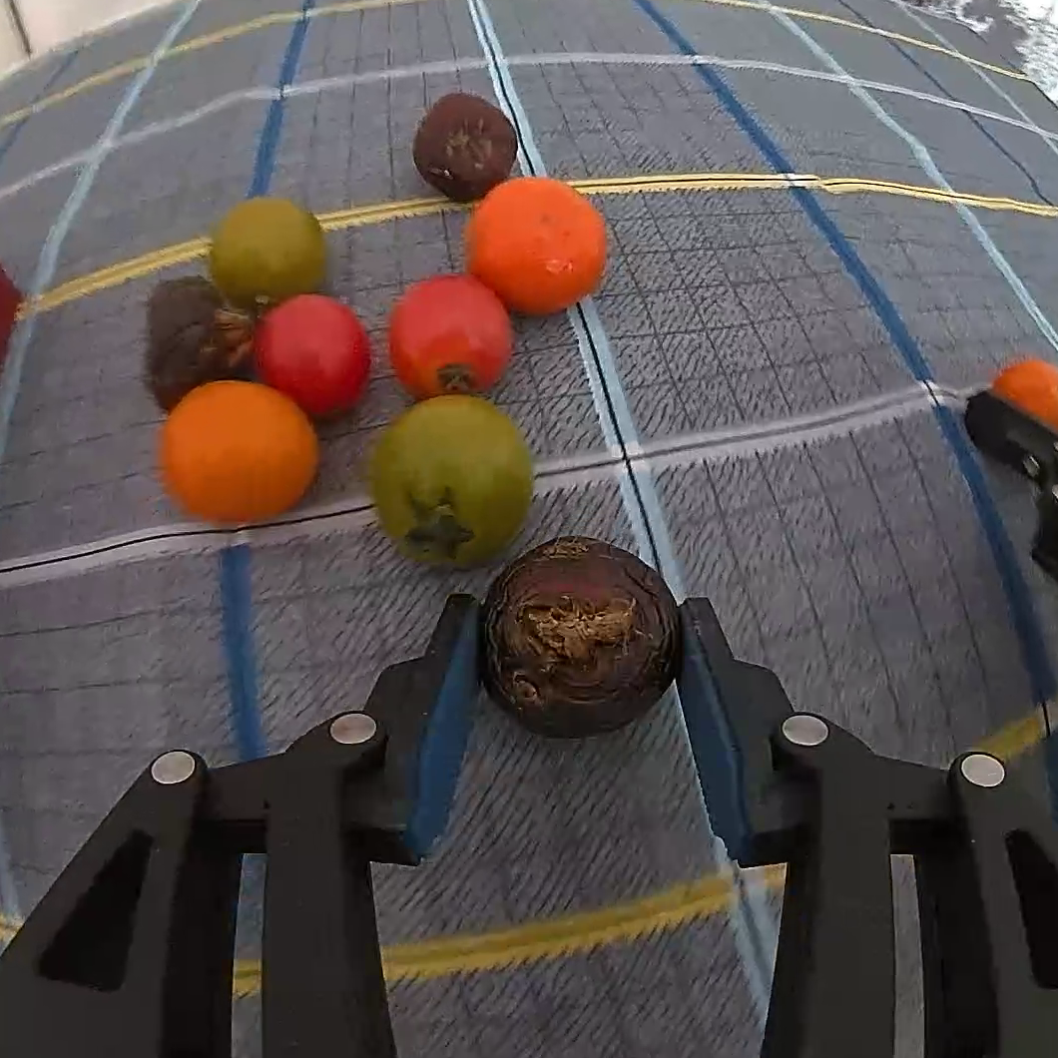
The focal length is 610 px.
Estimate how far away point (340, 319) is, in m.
0.14
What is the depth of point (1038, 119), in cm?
34.2
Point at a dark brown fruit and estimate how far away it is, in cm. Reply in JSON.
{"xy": [579, 639], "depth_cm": 10.1}
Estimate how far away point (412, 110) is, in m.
0.22
